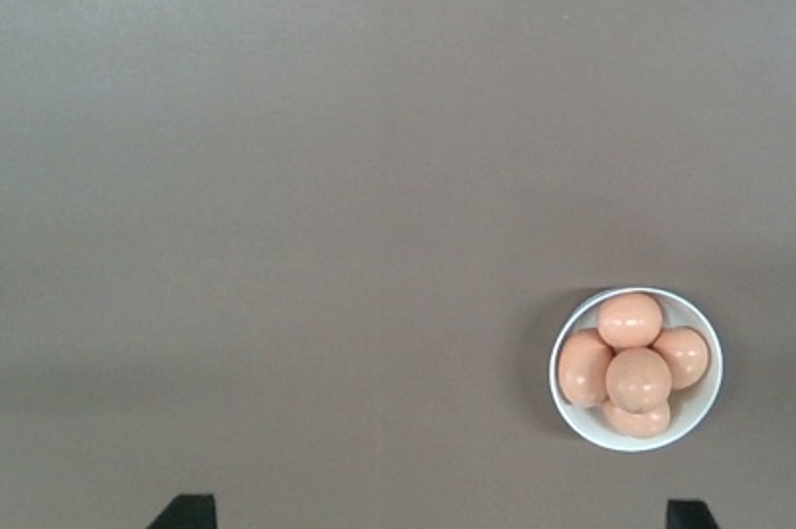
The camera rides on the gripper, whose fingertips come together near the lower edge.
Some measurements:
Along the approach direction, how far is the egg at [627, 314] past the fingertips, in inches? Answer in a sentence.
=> The remaining forward travel before the fingers are even with the egg at [627, 314] is 13.8 inches.
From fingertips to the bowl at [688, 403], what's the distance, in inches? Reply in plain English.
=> Straight-line range from the fingertips to the bowl at [688, 403]: 16.0 inches.
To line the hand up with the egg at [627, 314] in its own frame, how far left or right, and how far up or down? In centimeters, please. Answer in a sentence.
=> In gripper coordinates, pointing the fingers straight at the egg at [627, 314] calls for a shift of 10.1 centimeters right and 3.3 centimeters down.
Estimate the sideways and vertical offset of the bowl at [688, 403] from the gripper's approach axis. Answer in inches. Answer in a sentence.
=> The alignment correction needed for the bowl at [688, 403] in the tool frame is 5.8 inches right and 4.0 inches down.
